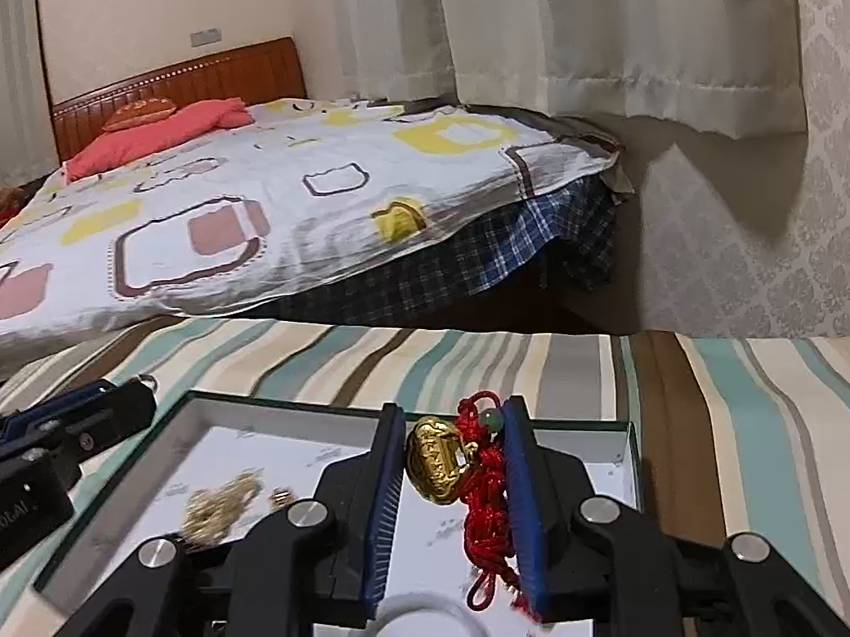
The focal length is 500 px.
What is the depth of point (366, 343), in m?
0.483
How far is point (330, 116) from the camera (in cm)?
154.0
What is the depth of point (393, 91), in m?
1.336
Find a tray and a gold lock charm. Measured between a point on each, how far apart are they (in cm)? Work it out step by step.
Tray: at (270, 410), depth: about 33.9 cm
Gold lock charm: at (435, 459), depth: about 11.5 cm
Difference in the image plane: about 13.3 cm
Depth difference = 33.9 - 11.5 = 22.4 cm
Total distance = sqrt(difference in the image plane^2 + depth difference^2) = sqrt(13.3^2 + 22.4^2) = 26.1 cm
